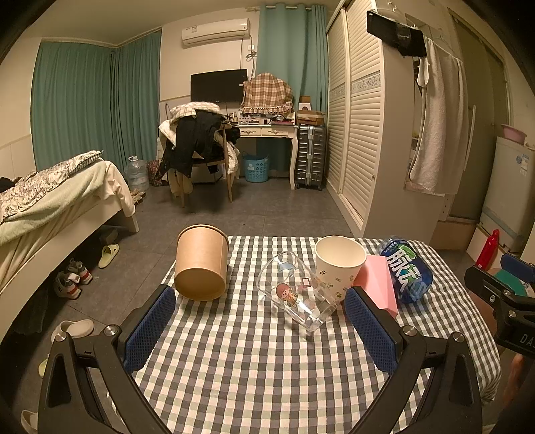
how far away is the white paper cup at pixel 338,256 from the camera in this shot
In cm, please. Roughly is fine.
Approx. 27 centimetres
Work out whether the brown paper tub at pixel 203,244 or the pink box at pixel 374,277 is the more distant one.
The brown paper tub
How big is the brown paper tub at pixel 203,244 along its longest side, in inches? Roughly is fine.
Approx. 4 inches
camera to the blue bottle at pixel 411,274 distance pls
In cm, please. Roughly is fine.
Approx. 23 centimetres
